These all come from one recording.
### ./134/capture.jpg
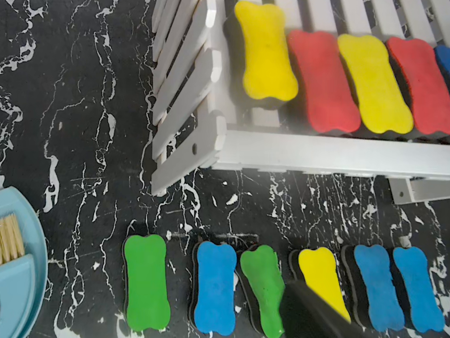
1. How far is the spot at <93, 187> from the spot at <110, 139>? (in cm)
5.0
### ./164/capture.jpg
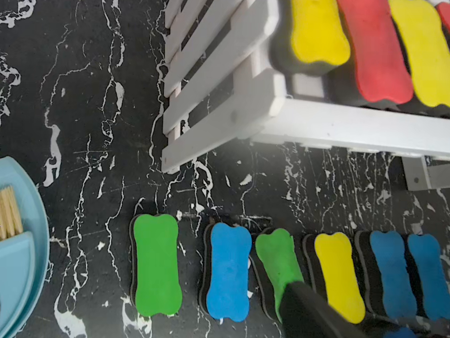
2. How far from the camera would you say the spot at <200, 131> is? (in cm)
20.4
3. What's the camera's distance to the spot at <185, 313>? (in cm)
27.3
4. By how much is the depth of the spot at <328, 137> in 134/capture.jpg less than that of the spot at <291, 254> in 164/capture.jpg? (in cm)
8.9
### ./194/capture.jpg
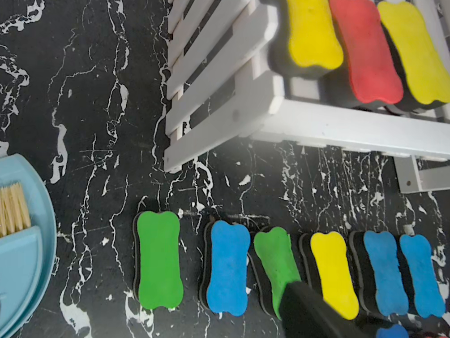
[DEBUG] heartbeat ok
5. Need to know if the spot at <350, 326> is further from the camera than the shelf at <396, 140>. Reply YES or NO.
NO
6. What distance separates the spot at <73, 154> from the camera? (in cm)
25.4
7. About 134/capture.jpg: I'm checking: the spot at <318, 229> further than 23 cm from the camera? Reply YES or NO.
YES
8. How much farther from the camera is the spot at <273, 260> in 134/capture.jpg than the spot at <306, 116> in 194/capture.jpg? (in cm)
13.2
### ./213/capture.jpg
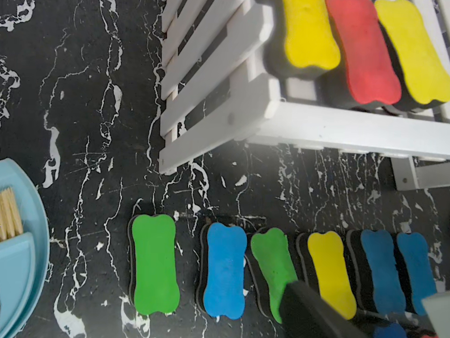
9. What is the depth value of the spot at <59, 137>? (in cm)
24.6
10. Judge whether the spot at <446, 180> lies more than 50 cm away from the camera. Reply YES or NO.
NO
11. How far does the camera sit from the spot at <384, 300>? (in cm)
35.2
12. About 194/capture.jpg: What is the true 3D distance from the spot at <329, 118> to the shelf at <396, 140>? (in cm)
4.6
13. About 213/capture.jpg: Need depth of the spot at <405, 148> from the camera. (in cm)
21.4
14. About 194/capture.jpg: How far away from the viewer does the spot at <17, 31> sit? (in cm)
24.4
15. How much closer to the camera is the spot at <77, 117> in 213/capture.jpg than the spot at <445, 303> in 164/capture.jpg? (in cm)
11.4
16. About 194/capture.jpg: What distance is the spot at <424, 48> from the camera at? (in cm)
22.8
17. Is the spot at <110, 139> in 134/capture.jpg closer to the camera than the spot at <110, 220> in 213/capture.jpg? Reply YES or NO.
NO
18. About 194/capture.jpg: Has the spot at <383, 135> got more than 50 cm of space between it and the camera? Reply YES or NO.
NO
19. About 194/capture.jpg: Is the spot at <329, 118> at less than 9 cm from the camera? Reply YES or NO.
NO
